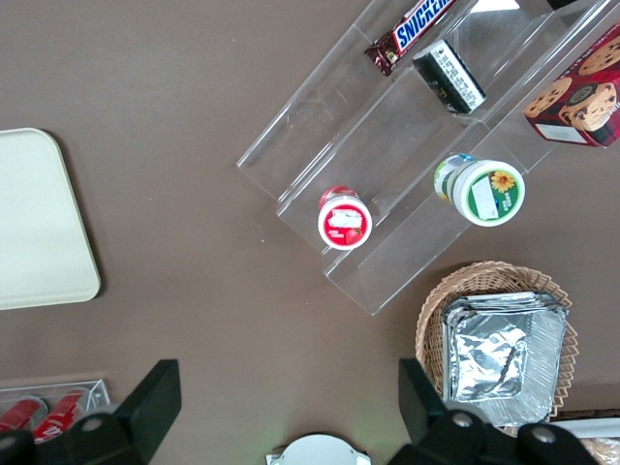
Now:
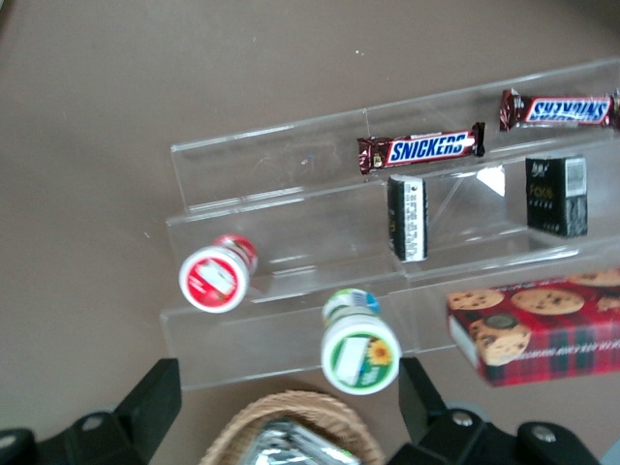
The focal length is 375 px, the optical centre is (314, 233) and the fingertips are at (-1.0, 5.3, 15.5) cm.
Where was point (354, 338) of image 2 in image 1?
[476, 183]
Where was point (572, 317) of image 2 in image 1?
out of view
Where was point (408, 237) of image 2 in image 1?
[461, 91]
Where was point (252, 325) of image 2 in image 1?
[391, 239]
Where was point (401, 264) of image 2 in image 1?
[469, 116]
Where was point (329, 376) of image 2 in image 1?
[477, 222]
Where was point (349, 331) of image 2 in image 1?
[469, 182]
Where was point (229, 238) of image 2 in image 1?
[327, 194]
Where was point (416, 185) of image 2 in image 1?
[441, 47]
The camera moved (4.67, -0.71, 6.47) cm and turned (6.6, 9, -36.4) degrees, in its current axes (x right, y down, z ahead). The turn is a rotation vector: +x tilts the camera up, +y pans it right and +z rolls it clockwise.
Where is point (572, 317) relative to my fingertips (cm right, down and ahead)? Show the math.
Same point in image 1: out of view, so can't triangulate
Depth by eye: about 26.2 cm
Right of the camera: about 18.2 cm
Down from the camera: about 6.0 cm
Offset = (right, down, depth) - fingertips = (18.2, 6.0, 26.2) - (-1.0, 5.3, 15.5) = (19.2, 0.7, 10.7) cm
Would closing now pinch that exact spot? no
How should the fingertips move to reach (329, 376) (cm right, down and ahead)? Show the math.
Same point in image 1: (477, 222)
Lens distortion: small
Without the rotation = (477, 222) rotated by (-6.6, -9, 36.4) degrees = (380, 340)
Shift in x = 380 - 329 = 51 px
Pixels from centre = 380 - 314 = 66 px
Depth = (focal length * move right - pixels from centre * move ahead) / shift = (375 * 4.67 - 66 * 6.47) / 51 = (1751.25 - 427.02) / 51 = 1324.23 / 51 = 26.0 cm
Right of the camera = (x - centre x) * depth / focal length = (329 - 314) * 26.0 / 375 = 1.0 cm
Down from the camera = (y - centre y) * depth / focal length = (376 - 233) * 26.0 / 375 = 9.9 cm
Offset = (right, down, depth) - fingertips = (1.0, 9.9, 26.0) - (-1.0, 5.3, 15.5) = (2.0, 4.6, 10.5) cm
Would closing now pinch that exact spot? no
